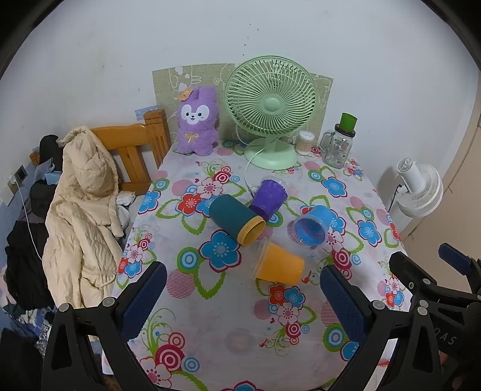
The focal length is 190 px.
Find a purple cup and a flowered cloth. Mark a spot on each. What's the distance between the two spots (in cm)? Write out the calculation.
Purple cup: pixel (269, 195), depth ~ 38.1 cm
Flowered cloth: pixel (210, 316), depth ~ 27.2 cm
Difference in the image plane ~ 23.6 cm
Depth difference = 38.1 - 27.2 = 10.9 cm
Distance = sqrt(difference in the image plane**2 + depth difference**2) = sqrt(23.6**2 + 10.9**2) = 26.0 cm
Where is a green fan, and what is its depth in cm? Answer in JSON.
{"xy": [271, 105], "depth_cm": 35.2}
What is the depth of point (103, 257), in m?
0.361
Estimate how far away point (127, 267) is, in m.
0.316
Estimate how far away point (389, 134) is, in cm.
57.4
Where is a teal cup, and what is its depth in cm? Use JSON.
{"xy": [233, 218], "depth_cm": 34.8}
